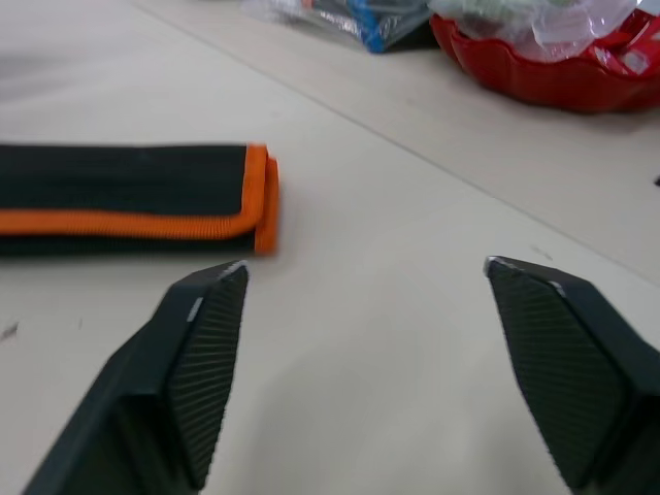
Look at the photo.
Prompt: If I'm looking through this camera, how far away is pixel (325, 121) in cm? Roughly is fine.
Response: 27 cm.

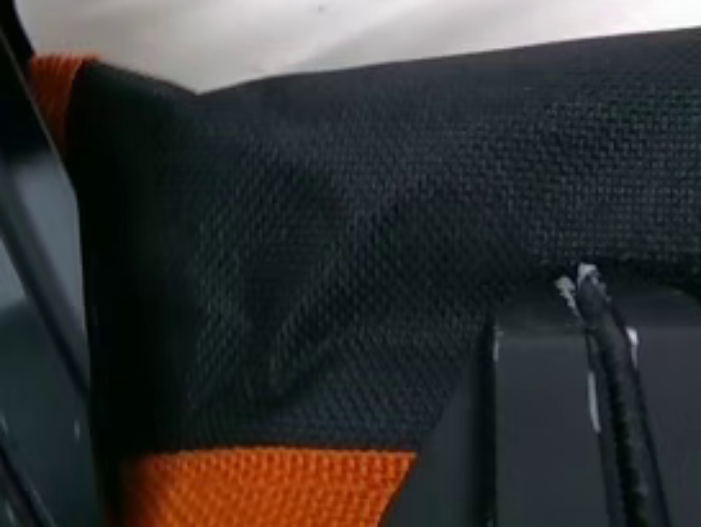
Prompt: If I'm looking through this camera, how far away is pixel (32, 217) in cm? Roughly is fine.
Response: 11 cm.

